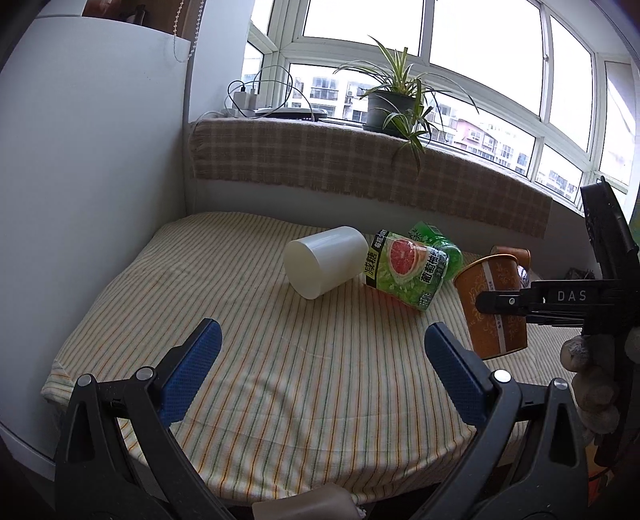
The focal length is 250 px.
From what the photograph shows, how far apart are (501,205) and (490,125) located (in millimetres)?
955

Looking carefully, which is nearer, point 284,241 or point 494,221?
point 284,241

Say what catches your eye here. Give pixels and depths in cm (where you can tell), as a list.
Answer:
- striped cloth (280, 360): 21.6 cm
- plaid-covered window ledge (360, 160)
- grapefruit-label bottle (406, 270): 26.8 cm
- potted spider plant (394, 106): 47.4 cm
- white plastic cup (324, 262): 26.5 cm
- white cabinet wall (92, 200)

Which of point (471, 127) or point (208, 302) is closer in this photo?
point (208, 302)

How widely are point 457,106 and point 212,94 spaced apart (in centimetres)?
116.7

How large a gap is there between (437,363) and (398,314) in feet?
0.693

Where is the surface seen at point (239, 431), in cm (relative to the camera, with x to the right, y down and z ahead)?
(-6.2, 13.6, 14.6)

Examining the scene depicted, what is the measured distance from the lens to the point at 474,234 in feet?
1.651

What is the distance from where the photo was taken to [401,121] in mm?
375

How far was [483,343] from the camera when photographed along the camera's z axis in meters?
0.159

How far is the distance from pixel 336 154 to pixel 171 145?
338 mm

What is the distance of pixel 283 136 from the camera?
17.01 inches

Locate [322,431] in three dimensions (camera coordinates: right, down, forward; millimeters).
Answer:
(1, 140, 158)

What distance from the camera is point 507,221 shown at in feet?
1.567

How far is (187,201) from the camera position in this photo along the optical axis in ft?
1.673

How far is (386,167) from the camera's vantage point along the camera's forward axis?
451 millimetres

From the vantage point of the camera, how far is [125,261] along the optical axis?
322mm

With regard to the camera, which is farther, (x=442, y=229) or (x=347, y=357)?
(x=442, y=229)
